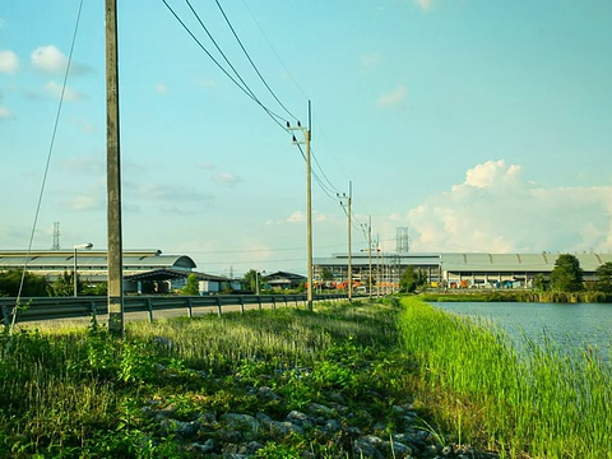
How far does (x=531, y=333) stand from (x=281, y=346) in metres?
16.8

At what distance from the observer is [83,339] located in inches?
472

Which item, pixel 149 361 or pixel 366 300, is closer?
pixel 149 361

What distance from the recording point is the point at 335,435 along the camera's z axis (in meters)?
8.42

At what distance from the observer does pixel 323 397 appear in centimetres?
1053

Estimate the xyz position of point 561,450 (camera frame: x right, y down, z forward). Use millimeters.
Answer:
(3082, 2669, 8067)

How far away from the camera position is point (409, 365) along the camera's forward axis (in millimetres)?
15982

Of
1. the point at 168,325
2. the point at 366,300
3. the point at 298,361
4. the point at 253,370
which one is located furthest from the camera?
the point at 366,300

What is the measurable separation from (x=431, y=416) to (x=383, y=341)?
461 inches

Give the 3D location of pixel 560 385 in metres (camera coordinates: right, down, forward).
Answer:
(3.83, 2.35, 10.07)

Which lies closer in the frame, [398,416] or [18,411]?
[18,411]

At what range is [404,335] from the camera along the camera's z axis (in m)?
22.6

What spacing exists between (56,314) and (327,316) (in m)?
15.5

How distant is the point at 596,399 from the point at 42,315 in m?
10.7

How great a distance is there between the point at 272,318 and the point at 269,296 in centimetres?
1213

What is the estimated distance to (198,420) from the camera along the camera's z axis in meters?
7.99

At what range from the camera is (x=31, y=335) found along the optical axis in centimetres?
1068

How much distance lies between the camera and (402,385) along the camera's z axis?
41.8ft

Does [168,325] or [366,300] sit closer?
[168,325]

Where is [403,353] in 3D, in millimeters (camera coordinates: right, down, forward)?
(2599, 3317, 17781)

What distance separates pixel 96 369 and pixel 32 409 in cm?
199

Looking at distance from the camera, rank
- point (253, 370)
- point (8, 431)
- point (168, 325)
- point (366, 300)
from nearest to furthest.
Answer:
point (8, 431) → point (253, 370) → point (168, 325) → point (366, 300)

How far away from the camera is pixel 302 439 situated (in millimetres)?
7855
